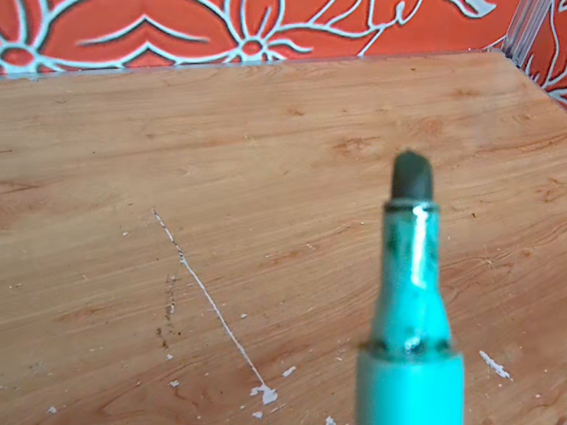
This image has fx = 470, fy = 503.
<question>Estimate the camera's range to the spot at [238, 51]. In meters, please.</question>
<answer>0.609 m</answer>
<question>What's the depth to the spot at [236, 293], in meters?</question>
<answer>0.367 m</answer>
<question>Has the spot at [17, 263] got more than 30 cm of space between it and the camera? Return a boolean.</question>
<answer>true</answer>
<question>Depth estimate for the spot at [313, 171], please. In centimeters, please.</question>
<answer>47.3 cm</answer>
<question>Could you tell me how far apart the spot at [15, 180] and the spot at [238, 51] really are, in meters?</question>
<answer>0.288 m</answer>
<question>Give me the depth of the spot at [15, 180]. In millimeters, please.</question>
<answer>423 mm</answer>
